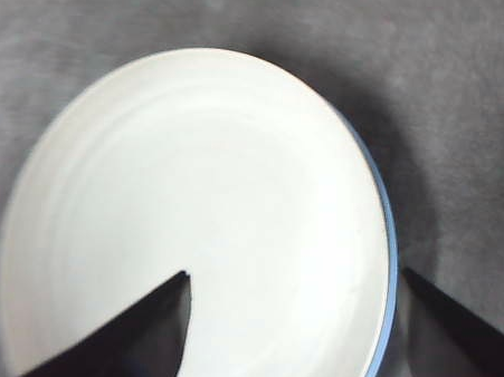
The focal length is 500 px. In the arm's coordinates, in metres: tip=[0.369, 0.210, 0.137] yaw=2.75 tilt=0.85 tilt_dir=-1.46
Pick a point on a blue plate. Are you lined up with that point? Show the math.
Blue plate: at (386, 235)
Where the gripper would land if lowered vertically: (414, 312)
Offset right in the image ~ -0.002 m
Offset up in the image ~ 0.027 m
Image right, in the arm's axes = (cos(yaw), sin(yaw)) = (cos(2.75), sin(2.75)) = (-0.924, 0.382)
Image up, in the arm's axes = (-sin(yaw), cos(yaw)) = (-0.382, -0.924)
Move = offset right * image right + offset up * image up = -0.002 * (-0.924, 0.382) + 0.027 * (-0.382, -0.924) = (-0.008, -0.026) m
Target = tip + move = (0.369, 0.210) + (-0.008, -0.026) = (0.361, 0.184) m
Length of the move = sqrt((-0.008)**2 + (-0.026)**2) = 0.027 m
Lined up (within 0.02 m)? 0.027 >= 0.02, so no
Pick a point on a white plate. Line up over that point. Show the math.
White plate: at (206, 223)
Where the gripper would land if lowered vertically: (414, 312)
Offset right in the image ~ -0.100 m
Offset up in the image ~ 0.045 m
Image right, in the arm's axes = (cos(yaw), sin(yaw)) = (cos(2.75), sin(2.75)) = (-0.924, 0.382)
Image up, in the arm's axes = (-sin(yaw), cos(yaw)) = (-0.382, -0.924)
Move = offset right * image right + offset up * image up = -0.100 * (-0.924, 0.382) + 0.045 * (-0.382, -0.924) = (0.075, -0.080) m
Target = tip + move = (0.369, 0.210) + (0.075, -0.080) = (0.444, 0.130) m
Length of the move = sqrt(0.075**2 + (-0.080)**2) = 0.110 m
Already lined up (within 0.02 m)? 0.110 >= 0.02, so no
